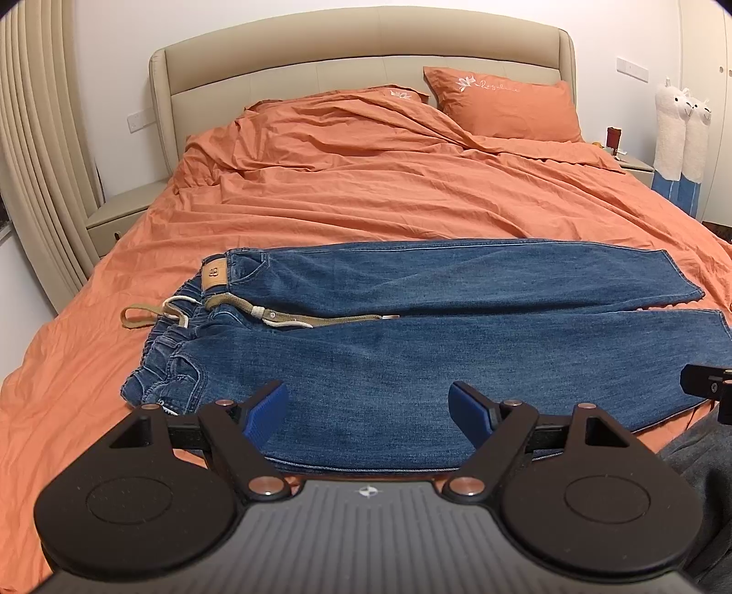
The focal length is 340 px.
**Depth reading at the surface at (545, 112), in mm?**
Approximately 1082 mm.

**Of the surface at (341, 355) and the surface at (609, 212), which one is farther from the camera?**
I'd go with the surface at (609, 212).

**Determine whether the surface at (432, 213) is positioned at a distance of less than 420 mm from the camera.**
no

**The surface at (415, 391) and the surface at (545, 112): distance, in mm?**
1334 mm or so.

